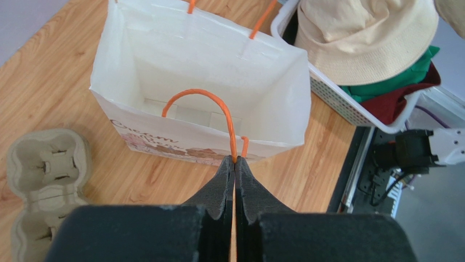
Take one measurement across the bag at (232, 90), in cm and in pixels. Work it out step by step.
True size ≈ 21.9 cm
Opposite edges: (94, 62), (310, 106)
Size in pixels = √((310 − 94)² + (106 − 62)²) = 220 px
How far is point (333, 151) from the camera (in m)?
0.561
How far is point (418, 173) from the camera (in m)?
0.464
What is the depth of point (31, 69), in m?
0.444
